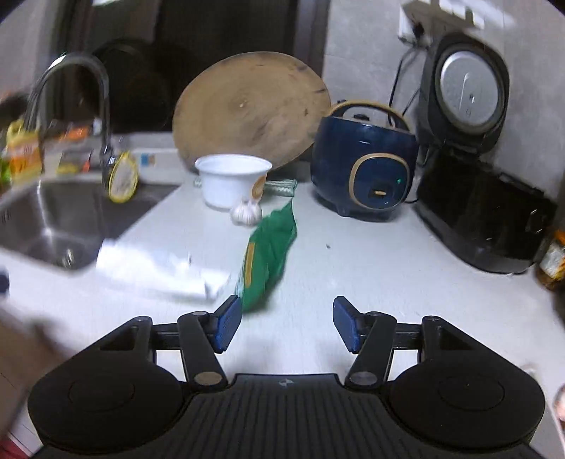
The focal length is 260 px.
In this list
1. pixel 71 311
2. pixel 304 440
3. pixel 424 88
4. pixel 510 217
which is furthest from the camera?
pixel 424 88

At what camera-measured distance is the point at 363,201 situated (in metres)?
0.46

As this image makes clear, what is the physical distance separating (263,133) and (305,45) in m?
0.31

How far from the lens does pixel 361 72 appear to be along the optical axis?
1.812 feet

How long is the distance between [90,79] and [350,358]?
0.90 m

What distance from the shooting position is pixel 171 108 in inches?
23.56

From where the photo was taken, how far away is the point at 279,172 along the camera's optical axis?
66.4 cm

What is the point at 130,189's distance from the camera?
56.4 cm

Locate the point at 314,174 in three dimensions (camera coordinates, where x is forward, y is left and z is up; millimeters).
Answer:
(525, -56, 127)

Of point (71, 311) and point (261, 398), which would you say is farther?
point (71, 311)

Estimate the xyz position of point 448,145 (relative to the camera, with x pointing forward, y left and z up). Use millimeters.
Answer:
(530, -396, 225)

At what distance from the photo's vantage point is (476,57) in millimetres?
401

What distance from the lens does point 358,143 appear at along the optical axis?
1.378ft

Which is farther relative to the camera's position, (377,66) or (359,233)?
(377,66)

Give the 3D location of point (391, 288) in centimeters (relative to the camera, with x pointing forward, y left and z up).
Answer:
(32.4, -13.8, -6.7)

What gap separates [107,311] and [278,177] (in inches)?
19.85

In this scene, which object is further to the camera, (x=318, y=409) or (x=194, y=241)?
(x=194, y=241)

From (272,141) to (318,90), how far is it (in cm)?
16.3

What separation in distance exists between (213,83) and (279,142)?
0.782 ft

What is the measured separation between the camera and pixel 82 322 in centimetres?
20.8

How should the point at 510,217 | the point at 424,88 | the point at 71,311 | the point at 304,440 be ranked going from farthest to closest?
the point at 424,88
the point at 510,217
the point at 71,311
the point at 304,440

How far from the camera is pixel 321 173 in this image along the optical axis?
497mm

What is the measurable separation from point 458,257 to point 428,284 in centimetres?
13.8
